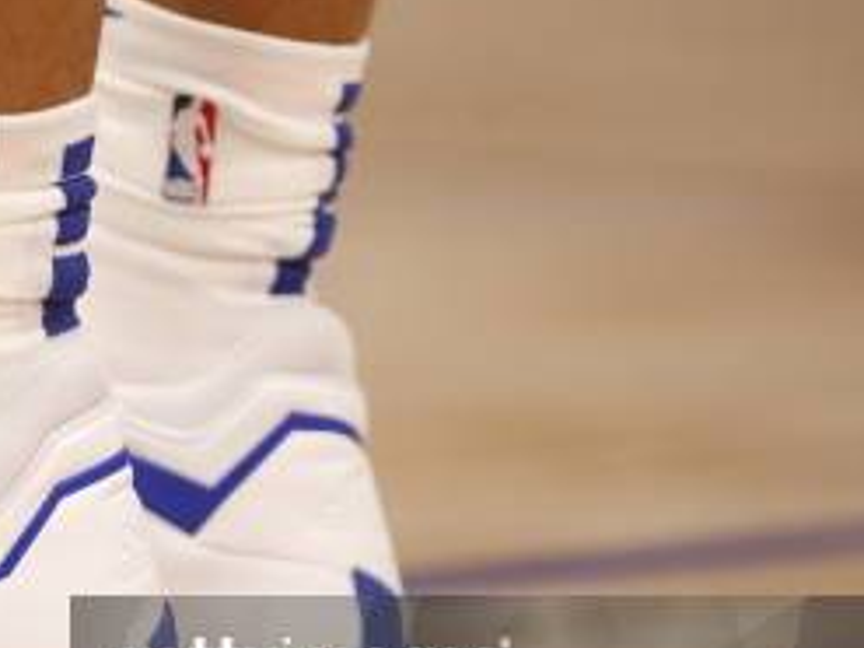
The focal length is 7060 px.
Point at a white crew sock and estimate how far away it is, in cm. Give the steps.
Position in the image: (208, 180)
Endpoints: (162, 376), (246, 33)
Span in pixels = √((246 - 162)² + (376 - 33)²) = 353 px
True span ≈ 12.0 cm
Distance from the camera = focal length × true span / span in pixels = 7060 × 12.0 / 353 = 240.0 cm
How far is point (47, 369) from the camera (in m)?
2.282
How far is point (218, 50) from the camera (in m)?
2.387
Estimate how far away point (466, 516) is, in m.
2.816
